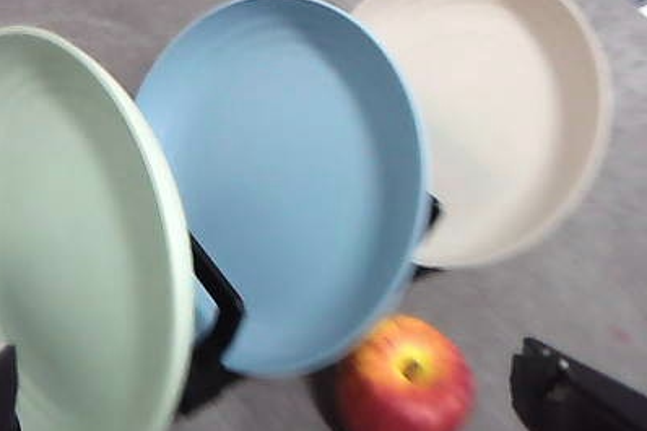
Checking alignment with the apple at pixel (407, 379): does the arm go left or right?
Looks like right.
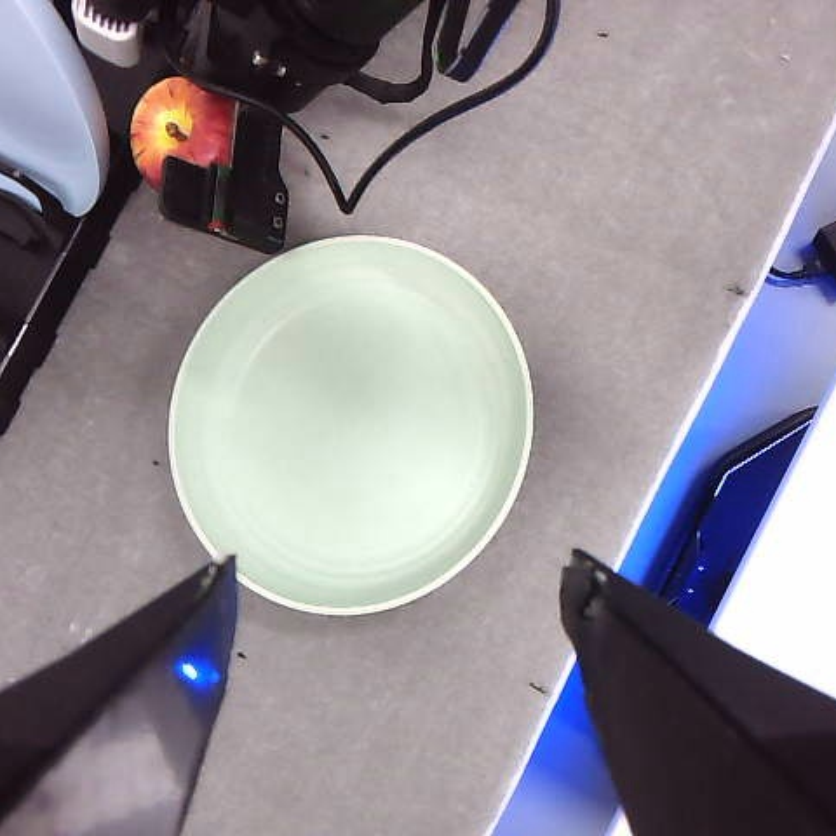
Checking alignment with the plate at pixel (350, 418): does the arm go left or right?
Looks like left.
